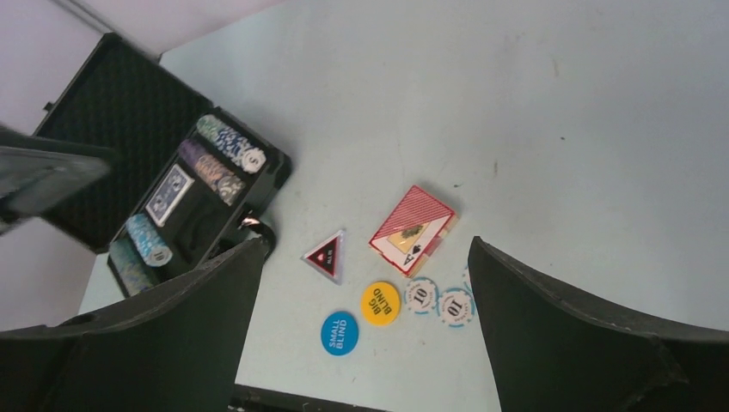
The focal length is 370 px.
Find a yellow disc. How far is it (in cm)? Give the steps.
Position in the image: (381, 296)
Edge pixels: (380, 281), (380, 325)
Size in pixels = 325 - 281 = 44 px
True size ≈ 4.9 cm
Depth = focal length · true size / size in pixels = 370 · 4.9 / 44 = 41.2 cm
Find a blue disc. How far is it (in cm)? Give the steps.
Position in the image: (340, 330)
Edge pixels: (339, 312), (339, 355)
Size in pixels = 355 - 312 = 43 px
True size ≈ 5.0 cm
Depth = focal length · true size / size in pixels = 370 · 5.0 / 43 = 43.0 cm
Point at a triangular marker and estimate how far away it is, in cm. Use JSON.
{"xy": [322, 257], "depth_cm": 48.9}
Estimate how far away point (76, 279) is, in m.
0.787
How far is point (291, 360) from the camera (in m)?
0.465
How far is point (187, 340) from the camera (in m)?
0.088
